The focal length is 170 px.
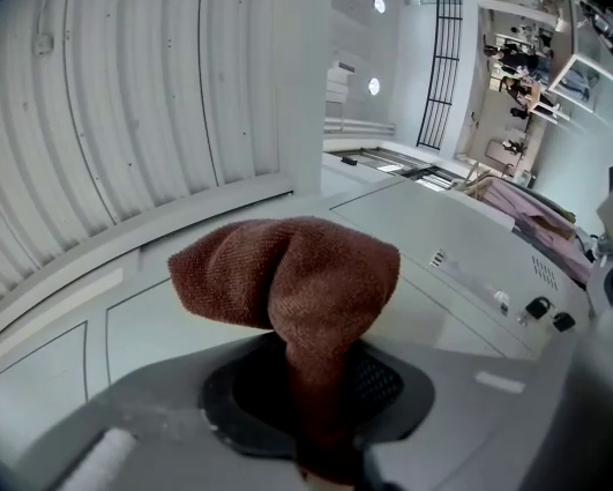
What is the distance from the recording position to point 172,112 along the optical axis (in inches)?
25.96

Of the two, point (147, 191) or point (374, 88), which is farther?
point (374, 88)

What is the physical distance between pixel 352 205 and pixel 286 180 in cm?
106.7

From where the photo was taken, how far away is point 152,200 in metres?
0.844

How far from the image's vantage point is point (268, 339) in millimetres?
76

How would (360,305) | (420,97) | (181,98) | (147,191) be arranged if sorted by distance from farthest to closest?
(420,97)
(147,191)
(181,98)
(360,305)

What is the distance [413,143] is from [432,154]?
73.2 centimetres

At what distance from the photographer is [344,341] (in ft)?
0.204

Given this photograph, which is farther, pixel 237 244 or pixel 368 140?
pixel 368 140

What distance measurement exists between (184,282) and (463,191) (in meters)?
1.207

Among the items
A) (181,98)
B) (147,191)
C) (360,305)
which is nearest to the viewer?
(360,305)

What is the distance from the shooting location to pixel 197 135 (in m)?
0.821

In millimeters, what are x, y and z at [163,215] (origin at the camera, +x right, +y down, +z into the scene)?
(-818, -165, 821)

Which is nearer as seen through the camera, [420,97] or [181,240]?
[181,240]

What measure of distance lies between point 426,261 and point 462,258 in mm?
63

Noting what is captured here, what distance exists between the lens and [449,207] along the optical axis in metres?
0.278

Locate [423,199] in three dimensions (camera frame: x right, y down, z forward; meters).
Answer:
(0.224, -0.087, 0.292)

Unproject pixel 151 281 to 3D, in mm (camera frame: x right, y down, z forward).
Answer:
(-154, 37, 138)

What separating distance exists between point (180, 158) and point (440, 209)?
122.5 centimetres

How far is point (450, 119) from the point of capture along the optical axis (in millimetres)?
3186

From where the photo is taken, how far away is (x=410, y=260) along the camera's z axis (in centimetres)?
17.3

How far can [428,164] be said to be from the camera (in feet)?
11.737

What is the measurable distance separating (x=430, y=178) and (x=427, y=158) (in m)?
1.392
